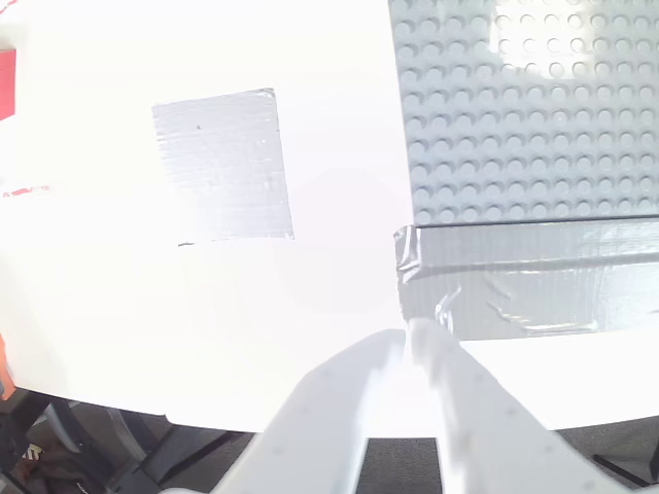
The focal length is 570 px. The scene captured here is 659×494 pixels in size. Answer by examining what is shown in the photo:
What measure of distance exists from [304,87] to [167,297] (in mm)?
112

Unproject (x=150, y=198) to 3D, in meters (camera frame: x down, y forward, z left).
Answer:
(-0.011, 0.214, 0.085)

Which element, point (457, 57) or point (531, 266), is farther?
point (531, 266)

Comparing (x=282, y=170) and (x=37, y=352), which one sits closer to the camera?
(x=282, y=170)

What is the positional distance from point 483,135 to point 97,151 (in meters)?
0.154

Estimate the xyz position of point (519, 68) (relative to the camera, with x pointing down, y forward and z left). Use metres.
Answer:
(-0.051, 0.170, -0.051)

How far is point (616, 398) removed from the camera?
21.3cm

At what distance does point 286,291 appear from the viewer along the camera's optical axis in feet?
0.721

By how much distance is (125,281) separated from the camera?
0.234m

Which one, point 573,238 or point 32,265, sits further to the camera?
point 32,265

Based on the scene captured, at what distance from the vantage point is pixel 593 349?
20.6cm

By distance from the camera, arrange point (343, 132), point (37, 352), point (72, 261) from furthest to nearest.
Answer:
point (37, 352), point (72, 261), point (343, 132)

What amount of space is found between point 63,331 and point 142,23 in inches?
6.71

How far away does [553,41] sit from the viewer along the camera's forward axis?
16.3 centimetres

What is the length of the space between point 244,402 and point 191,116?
0.134m

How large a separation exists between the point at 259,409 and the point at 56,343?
0.410ft

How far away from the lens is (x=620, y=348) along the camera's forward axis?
0.665 feet

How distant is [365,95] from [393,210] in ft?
0.138

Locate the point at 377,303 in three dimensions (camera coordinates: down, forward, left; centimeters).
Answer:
(2.9, 21.5, -0.6)

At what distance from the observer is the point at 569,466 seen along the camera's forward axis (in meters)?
0.068

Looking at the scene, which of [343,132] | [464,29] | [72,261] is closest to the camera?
[464,29]

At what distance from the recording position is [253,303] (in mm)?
225

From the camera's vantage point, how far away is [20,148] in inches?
8.54
